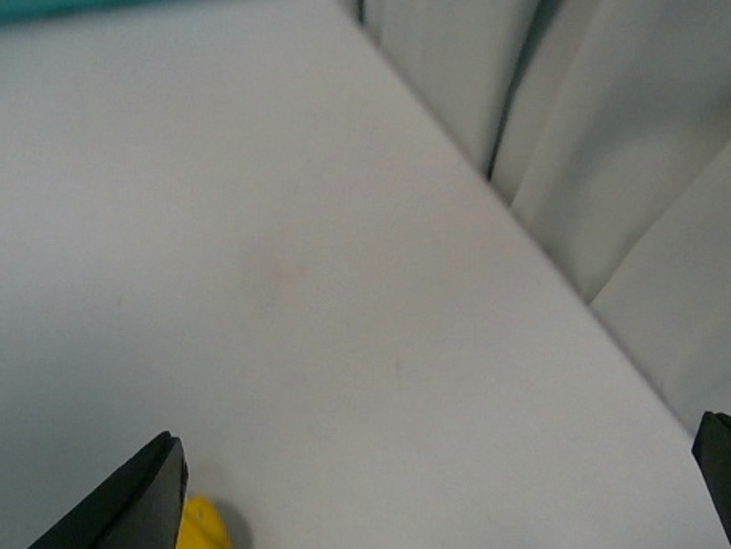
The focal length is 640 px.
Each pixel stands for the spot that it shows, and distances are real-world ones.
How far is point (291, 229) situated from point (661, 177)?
0.196 m

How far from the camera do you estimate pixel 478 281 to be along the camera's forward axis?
362 millimetres

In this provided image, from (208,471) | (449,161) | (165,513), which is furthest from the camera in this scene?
(449,161)

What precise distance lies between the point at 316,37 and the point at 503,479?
0.359 metres

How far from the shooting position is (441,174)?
414 mm

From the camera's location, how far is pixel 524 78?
34.8 centimetres

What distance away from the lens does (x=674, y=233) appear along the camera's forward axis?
267 millimetres

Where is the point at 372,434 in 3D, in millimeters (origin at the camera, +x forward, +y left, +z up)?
(296, -3, -75)

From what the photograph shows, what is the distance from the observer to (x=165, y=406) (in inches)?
11.52

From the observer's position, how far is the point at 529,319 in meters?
0.349

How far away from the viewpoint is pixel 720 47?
0.234 m

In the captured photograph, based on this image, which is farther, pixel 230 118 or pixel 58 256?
pixel 230 118

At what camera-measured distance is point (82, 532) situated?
0.253 feet

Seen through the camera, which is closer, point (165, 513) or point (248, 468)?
point (165, 513)

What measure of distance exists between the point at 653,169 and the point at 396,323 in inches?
5.65

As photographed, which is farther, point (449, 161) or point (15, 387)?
point (449, 161)

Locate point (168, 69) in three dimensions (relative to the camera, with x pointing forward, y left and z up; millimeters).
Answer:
(451, 139, 145)

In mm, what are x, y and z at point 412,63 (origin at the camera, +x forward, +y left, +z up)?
(411, -30, 135)

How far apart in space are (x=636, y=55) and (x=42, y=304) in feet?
0.978

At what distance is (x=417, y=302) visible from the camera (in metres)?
0.348

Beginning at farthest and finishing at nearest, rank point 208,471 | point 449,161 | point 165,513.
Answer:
point 449,161
point 208,471
point 165,513

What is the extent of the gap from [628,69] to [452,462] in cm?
18.7

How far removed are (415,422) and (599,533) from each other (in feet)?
0.311
